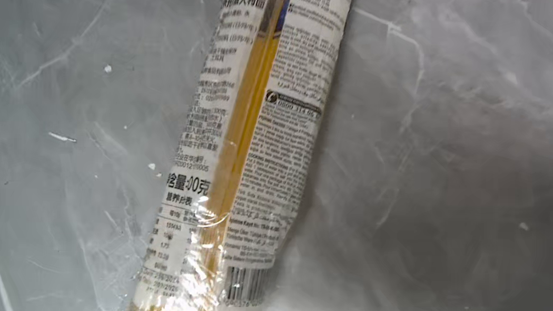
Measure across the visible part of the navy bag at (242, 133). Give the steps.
Actual size ≈ 7.6 cm
Opposite edges: (188, 115), (313, 156)
Size in pixels = √((313 − 188)² + (156 − 115)²) = 132 px
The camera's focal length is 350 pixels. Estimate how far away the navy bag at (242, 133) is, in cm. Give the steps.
Distance = focal length × actual size ÷ size in pixels = 350 × 7.6 ÷ 132 = 20.2 cm
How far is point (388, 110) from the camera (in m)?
0.233
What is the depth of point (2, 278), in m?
0.219
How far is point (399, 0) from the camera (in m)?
0.243
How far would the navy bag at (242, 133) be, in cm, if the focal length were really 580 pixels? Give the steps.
Distance = focal length × actual size ÷ size in pixels = 580 × 7.6 ÷ 132 = 33.4 cm
